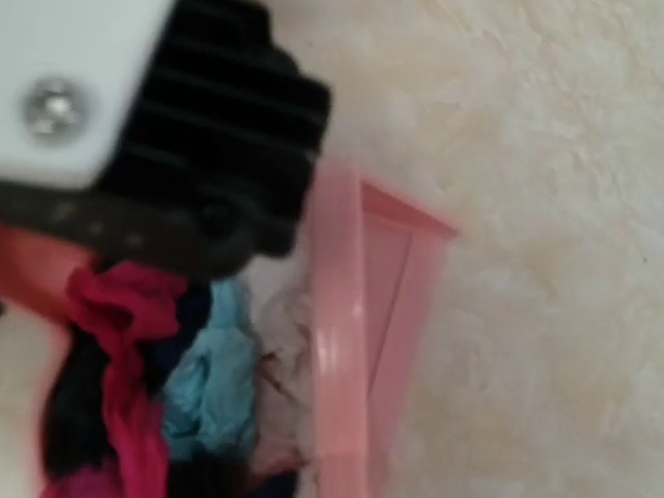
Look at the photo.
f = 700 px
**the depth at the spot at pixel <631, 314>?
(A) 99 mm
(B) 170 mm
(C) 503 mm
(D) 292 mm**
D

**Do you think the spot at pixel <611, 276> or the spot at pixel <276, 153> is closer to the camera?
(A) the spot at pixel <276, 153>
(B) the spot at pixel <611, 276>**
A

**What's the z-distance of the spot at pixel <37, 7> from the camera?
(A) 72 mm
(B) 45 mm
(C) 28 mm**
A

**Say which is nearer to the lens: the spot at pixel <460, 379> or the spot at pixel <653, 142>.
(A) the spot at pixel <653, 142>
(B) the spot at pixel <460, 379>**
B

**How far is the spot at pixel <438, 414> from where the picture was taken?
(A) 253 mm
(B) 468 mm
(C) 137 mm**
A

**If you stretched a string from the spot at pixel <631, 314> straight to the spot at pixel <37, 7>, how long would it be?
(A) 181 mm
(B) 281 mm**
B

